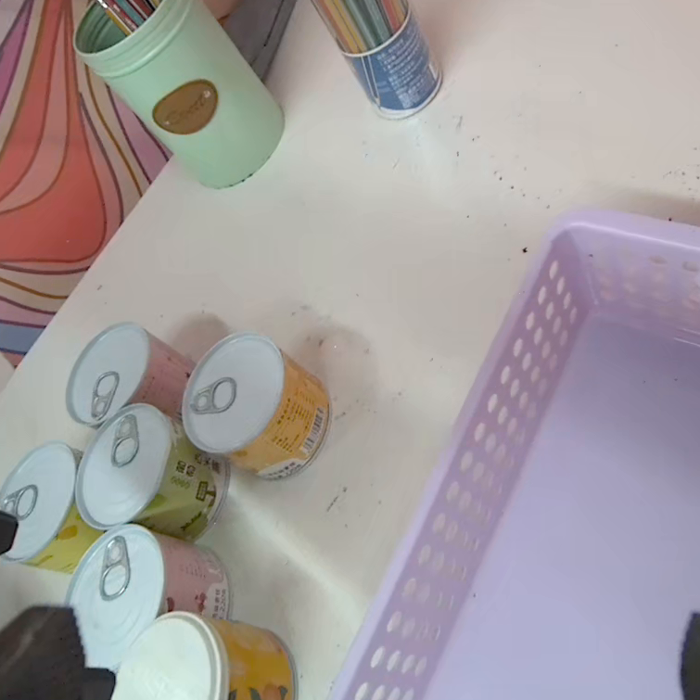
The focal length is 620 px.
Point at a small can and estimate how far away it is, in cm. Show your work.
Location: (258, 404)
Edge pixels: (192, 372), (323, 438)
Size in the image = sqrt((323 - 192)^2 + (438 - 372)^2) = 147 px
True size ≈ 9.5 cm
Depth = focal length * true size / size in the image = 620 * 9.5 / 147 = 40.1 cm
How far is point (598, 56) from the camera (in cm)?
48.3
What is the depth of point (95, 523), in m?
0.389
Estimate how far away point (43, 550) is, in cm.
40.0
